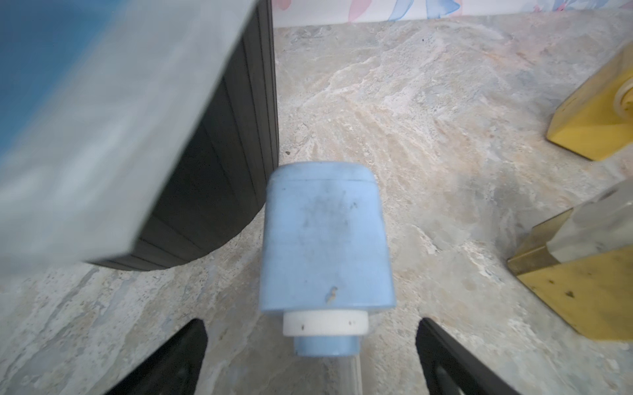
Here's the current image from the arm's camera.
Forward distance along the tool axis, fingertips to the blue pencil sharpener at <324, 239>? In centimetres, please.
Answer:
That'd be 0.9 centimetres.
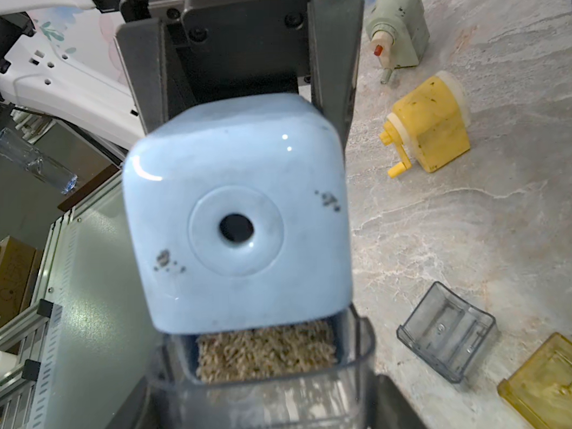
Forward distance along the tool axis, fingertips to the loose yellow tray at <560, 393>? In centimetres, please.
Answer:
That'd be 11.1 centimetres.
